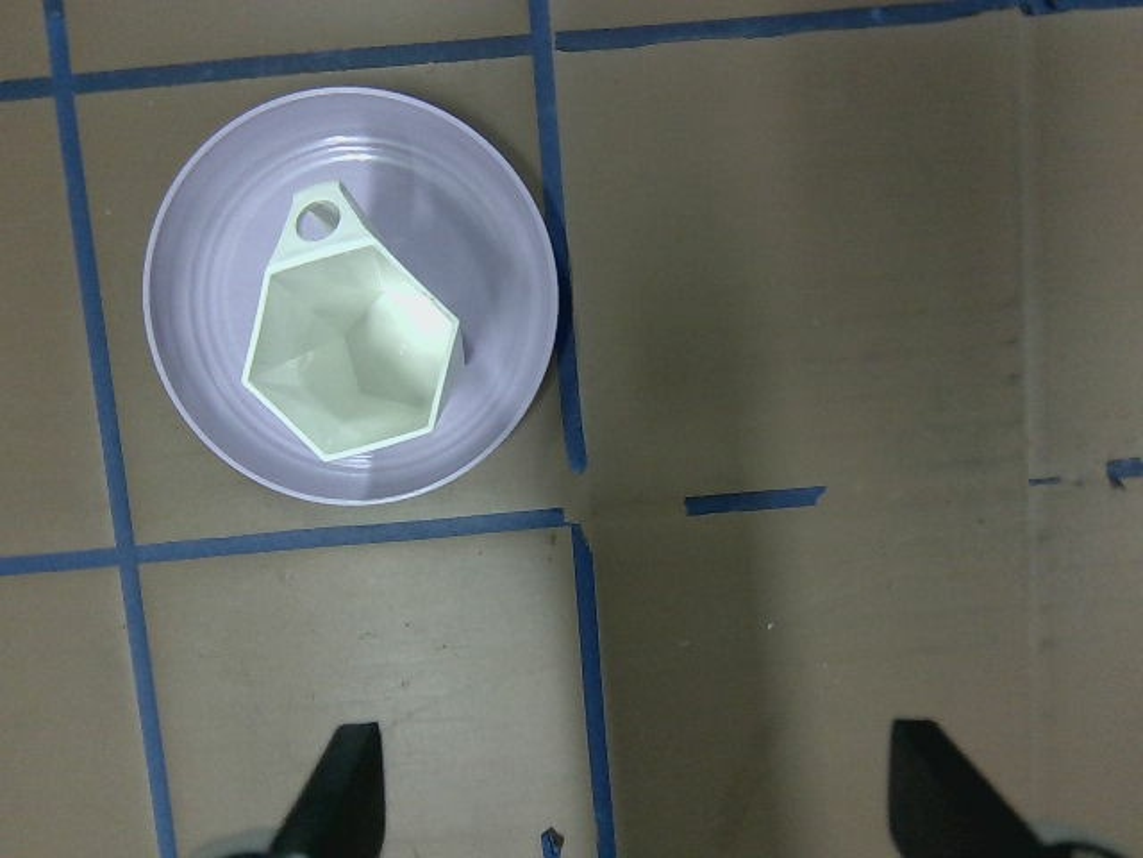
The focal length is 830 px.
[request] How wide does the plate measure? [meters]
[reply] Approximately 0.200 m.
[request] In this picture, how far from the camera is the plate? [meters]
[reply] About 0.414 m from the camera.
